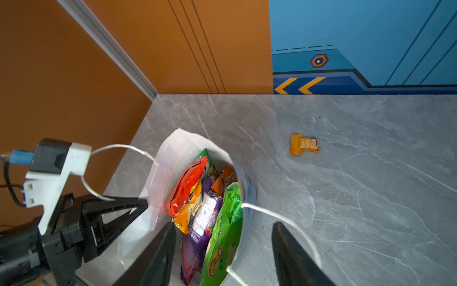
Suppose a lens blur is added that grows stronger with distance from the camera. Which of the small orange packet located at (x=303, y=144) or the red packet located at (x=185, y=191) would be less blurred?

the red packet

If this photo were rotated 180 degrees, which side of the small orange packet located at (x=303, y=144) would the red packet located at (x=185, y=191) be on: left or right?

right

If the photo were cut along a vertical line running between the small orange packet located at (x=303, y=144) and the red packet located at (x=185, y=191), which piece would hold the red packet located at (x=185, y=191), the left or right one?

left

Were the two exactly the same model, which would appear tinier in this gripper's view, the small orange packet located at (x=303, y=144) or the red packet located at (x=185, y=191)?

the small orange packet

